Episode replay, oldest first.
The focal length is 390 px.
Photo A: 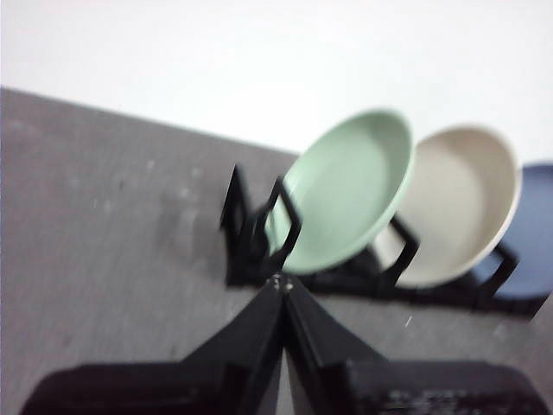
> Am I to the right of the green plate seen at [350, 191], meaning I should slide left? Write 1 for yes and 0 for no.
0
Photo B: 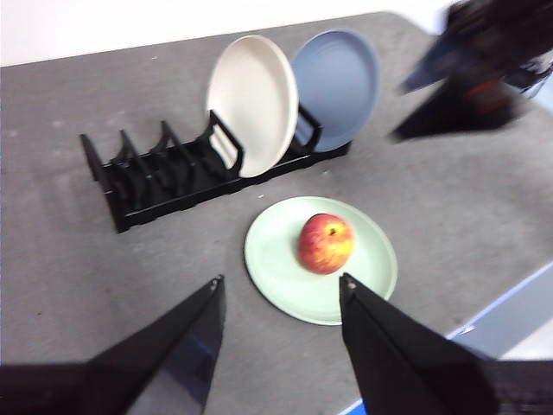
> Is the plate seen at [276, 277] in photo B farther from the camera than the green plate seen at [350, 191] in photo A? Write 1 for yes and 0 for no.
1
